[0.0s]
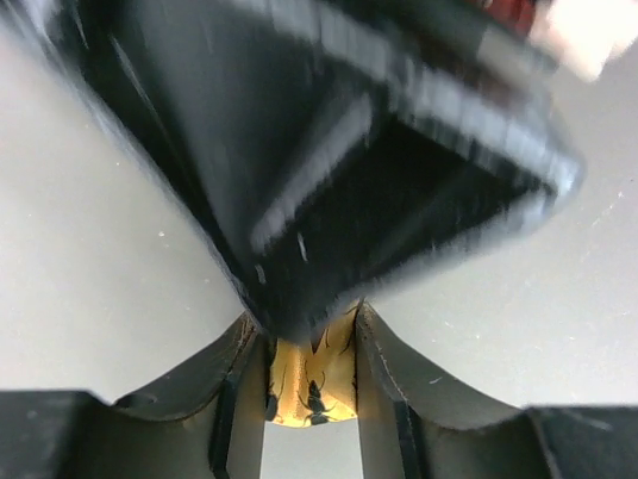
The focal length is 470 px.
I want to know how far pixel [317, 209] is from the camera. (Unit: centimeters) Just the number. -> 8.2
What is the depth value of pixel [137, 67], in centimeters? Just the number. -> 7.2
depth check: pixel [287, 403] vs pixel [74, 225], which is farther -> pixel [74, 225]
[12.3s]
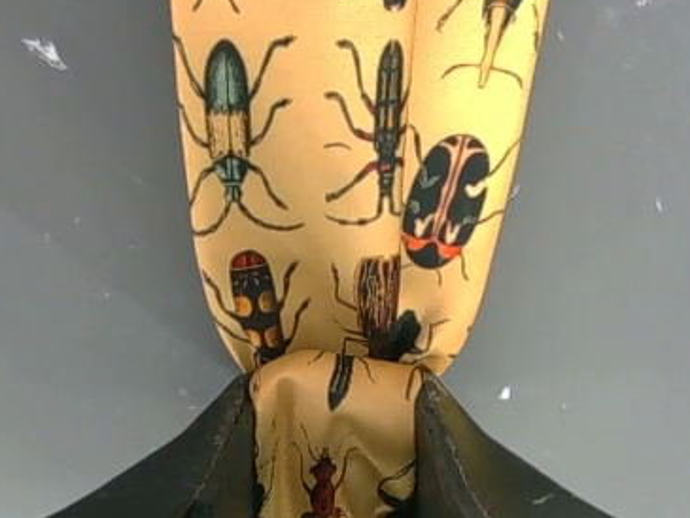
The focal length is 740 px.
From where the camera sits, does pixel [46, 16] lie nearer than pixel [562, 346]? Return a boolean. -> True
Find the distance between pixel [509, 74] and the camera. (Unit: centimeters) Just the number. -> 10.9
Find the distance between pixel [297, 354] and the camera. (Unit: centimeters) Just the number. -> 13.0
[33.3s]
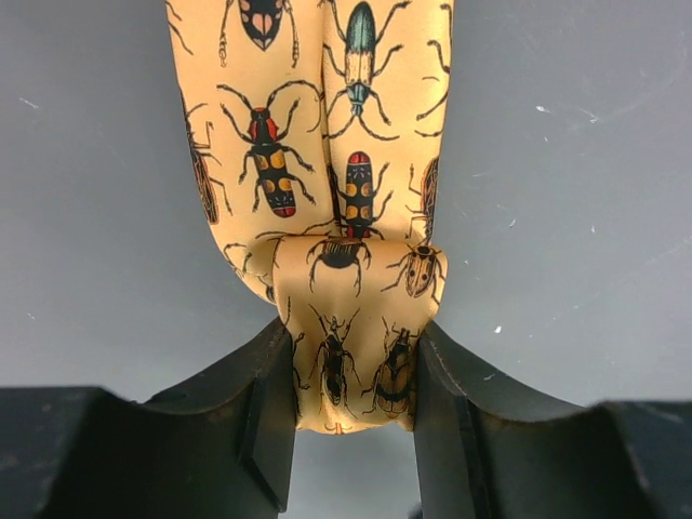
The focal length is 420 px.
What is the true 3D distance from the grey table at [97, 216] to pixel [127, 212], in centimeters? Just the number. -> 1.0
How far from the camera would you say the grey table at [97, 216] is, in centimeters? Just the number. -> 12.8
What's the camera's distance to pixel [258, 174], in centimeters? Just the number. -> 10.5
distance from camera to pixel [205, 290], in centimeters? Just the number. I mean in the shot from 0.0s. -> 15.5
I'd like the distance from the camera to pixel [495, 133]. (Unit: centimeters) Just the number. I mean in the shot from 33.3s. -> 11.4
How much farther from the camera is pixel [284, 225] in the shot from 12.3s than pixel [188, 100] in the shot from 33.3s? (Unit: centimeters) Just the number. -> 2.3
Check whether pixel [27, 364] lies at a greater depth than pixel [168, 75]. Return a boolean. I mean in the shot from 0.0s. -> True
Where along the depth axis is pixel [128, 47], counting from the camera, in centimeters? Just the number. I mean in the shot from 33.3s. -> 10.1
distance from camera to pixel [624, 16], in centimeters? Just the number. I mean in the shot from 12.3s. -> 11.7
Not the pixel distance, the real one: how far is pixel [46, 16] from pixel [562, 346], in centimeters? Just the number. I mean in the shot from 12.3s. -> 11.0
